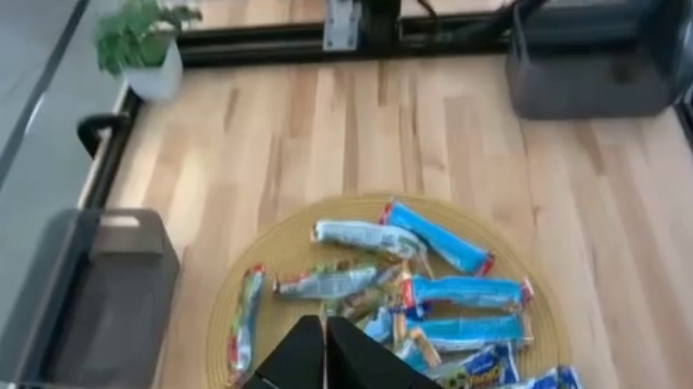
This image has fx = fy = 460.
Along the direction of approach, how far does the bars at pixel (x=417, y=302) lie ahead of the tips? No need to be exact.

Roughly 308 mm.

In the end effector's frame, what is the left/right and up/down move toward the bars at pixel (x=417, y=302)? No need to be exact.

Right 123 mm, down 140 mm.

